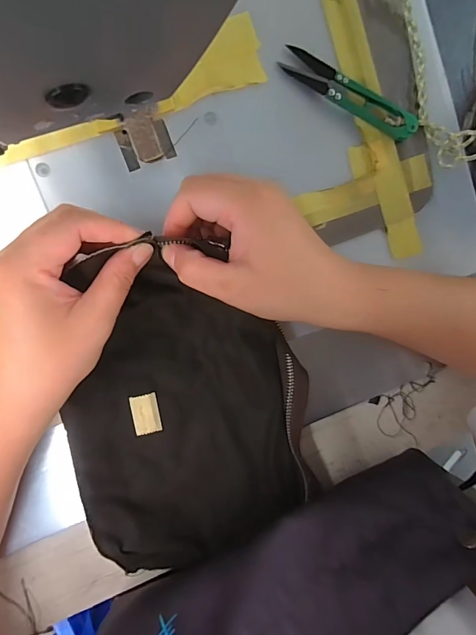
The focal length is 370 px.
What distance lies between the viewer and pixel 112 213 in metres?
0.25

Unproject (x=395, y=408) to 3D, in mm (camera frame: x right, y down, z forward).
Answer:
(131, 76, 308)

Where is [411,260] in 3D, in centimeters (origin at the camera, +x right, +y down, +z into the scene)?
(13.6, -4.5, 28.9)

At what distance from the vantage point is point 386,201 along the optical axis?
277 mm

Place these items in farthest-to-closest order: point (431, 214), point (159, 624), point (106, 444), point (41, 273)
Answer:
point (431, 214) > point (106, 444) > point (159, 624) > point (41, 273)

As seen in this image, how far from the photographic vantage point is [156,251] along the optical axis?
8.74 inches

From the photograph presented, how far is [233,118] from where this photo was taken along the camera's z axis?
255mm

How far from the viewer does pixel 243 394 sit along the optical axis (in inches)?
10.40

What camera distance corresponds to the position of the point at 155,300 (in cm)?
24.6

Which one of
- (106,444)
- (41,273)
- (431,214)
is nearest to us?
(41,273)

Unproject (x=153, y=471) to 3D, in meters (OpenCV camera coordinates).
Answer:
(-0.062, 0.111, 0.263)

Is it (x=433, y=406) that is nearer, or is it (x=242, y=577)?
(x=242, y=577)

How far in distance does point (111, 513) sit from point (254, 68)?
32.5cm

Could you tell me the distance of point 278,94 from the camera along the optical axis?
25.7cm

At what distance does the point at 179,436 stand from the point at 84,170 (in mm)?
195

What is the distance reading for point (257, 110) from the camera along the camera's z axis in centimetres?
25.6

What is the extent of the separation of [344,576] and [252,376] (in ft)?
0.42

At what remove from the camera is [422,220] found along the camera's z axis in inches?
11.36

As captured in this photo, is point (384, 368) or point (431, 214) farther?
point (384, 368)

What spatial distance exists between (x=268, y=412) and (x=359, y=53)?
267 mm

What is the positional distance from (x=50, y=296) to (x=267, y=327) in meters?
0.13

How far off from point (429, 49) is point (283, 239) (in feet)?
0.70

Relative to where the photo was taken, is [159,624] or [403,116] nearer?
[159,624]
